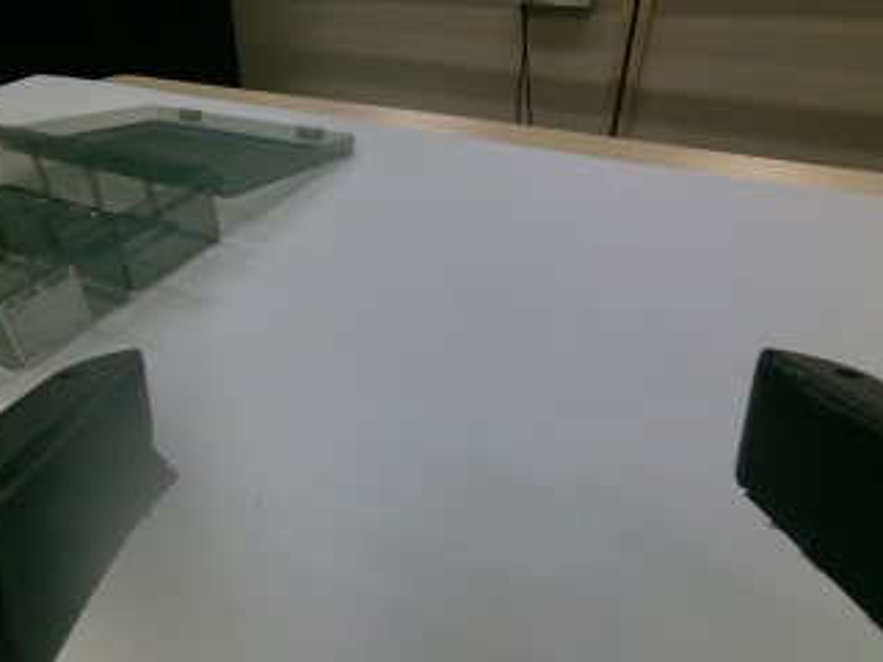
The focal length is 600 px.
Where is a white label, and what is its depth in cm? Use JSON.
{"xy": [45, 315], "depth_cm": 24.0}
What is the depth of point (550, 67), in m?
1.433
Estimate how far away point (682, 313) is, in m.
0.257
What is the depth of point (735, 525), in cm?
17.4
